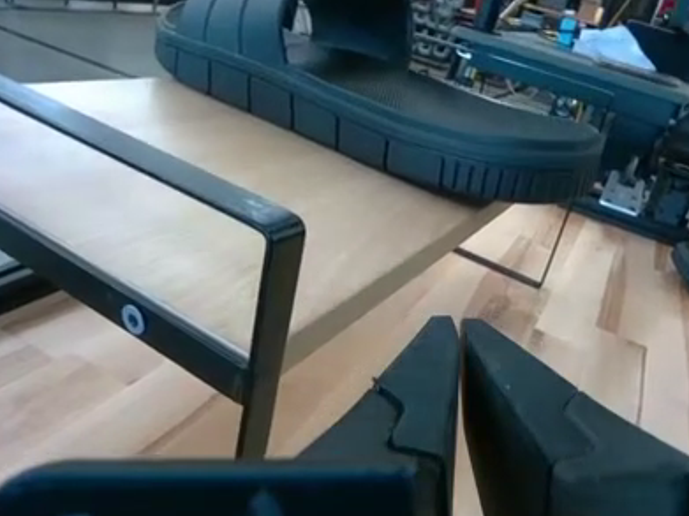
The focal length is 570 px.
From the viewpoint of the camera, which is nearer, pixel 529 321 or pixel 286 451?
pixel 286 451

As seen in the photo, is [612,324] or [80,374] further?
[612,324]

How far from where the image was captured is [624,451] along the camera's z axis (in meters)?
0.06

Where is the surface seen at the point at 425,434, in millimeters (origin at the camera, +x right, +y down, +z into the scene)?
(9, 19, 62)

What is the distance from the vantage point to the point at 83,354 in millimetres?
325

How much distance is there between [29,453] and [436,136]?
0.23 m

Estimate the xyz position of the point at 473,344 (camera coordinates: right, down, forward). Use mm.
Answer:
(21, 14, 89)

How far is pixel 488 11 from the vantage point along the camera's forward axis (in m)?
0.99

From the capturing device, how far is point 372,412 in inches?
2.70

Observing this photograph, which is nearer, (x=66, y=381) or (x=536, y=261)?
(x=66, y=381)

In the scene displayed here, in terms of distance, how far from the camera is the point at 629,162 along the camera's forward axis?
796 mm

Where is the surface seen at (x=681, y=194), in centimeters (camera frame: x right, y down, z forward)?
(39.7, -7.5, 62.9)

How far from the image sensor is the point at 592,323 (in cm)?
43.3

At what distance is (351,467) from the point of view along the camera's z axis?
0.04 meters

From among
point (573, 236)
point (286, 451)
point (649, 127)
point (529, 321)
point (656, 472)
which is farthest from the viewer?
point (649, 127)

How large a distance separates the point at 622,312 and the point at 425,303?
0.17 metres

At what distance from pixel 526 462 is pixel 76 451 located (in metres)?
0.26

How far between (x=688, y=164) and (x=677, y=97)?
8.11 inches

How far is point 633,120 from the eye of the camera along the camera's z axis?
0.80m

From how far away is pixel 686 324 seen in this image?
452mm

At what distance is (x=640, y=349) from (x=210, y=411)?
0.31 m

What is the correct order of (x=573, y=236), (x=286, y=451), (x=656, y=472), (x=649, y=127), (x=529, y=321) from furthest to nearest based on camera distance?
(x=649, y=127), (x=573, y=236), (x=529, y=321), (x=286, y=451), (x=656, y=472)

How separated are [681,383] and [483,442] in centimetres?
37.2
